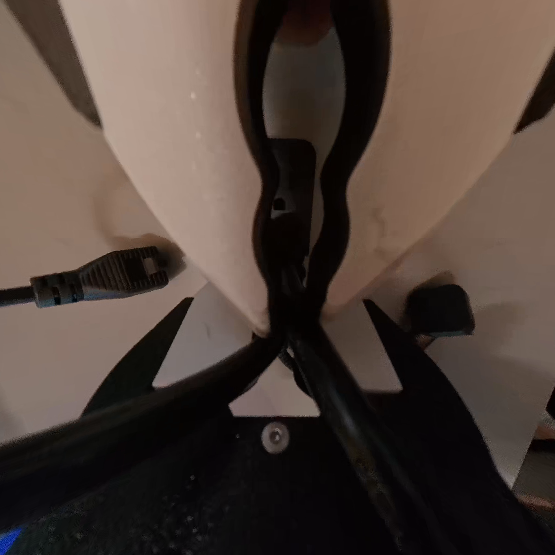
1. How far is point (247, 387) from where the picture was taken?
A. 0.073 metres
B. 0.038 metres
A
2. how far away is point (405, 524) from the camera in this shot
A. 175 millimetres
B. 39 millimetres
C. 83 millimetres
B
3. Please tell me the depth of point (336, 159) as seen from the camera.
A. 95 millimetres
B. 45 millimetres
B
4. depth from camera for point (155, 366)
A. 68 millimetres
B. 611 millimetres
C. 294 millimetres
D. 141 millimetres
A
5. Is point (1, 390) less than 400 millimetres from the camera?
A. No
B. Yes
B
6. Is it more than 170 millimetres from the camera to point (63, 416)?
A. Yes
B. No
A
